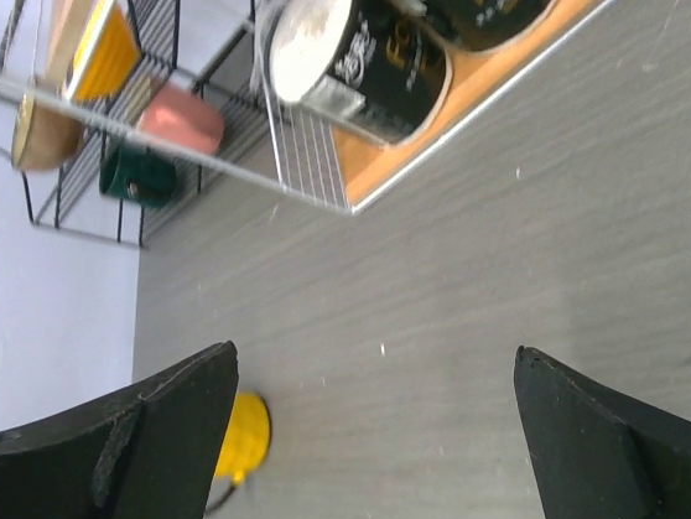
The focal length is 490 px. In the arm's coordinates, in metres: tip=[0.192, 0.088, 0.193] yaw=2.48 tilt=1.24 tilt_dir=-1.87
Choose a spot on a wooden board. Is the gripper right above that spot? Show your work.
Wooden board: pixel (369, 164)
Spot straight below the gripper: (606, 377)
Offset right in the picture ≈ -0.177 m
Offset up in the picture ≈ 0.189 m
Picture right, in the arm's axes = (cos(yaw), sin(yaw)) = (cos(2.48), sin(2.48)) = (-0.789, 0.614)
Picture up, in the arm's axes = (-sin(yaw), cos(yaw)) = (-0.614, -0.789)
Move = offset right · picture right + offset up · picture up = -0.177 · (-0.789, 0.614) + 0.189 · (-0.614, -0.789) = (0.024, -0.258) m
New position = tip + move = (0.192, 0.088) + (0.024, -0.258) = (0.216, -0.170) m
Length of the move = √(0.024² + (-0.258)²) = 0.259 m
Lined up (within 0.02 m)? 0.259 ≥ 0.02, so no
